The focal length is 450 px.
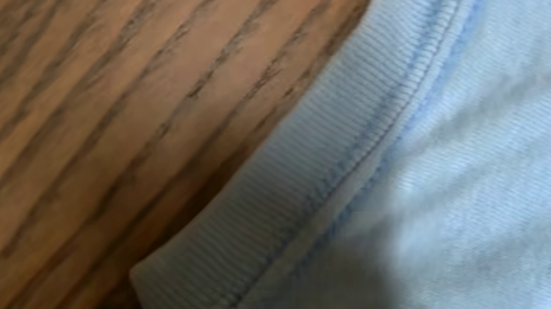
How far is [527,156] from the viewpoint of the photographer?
10.3 centimetres

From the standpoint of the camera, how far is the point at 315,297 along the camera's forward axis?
97 millimetres

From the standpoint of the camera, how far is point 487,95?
0.103 meters

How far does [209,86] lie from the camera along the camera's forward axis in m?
0.099

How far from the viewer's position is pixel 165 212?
0.099 m

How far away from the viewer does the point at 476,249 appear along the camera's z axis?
10.2 centimetres

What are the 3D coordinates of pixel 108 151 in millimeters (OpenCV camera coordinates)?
(-36, -1, 98)

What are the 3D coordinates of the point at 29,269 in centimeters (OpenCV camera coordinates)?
(-5.4, 2.5, 9.7)

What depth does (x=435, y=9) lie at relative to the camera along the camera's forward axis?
102mm

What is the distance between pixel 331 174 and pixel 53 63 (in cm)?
6.5

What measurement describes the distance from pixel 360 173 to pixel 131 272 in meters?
0.054

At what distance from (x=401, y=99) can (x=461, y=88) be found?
0.046 ft

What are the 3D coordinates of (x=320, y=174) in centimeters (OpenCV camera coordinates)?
(1.0, 0.4, 9.9)

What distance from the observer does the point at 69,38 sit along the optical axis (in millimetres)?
98

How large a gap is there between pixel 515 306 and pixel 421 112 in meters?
0.050

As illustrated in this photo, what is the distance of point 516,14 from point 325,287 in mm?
74

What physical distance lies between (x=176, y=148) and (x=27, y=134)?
0.032 meters

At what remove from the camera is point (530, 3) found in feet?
0.339
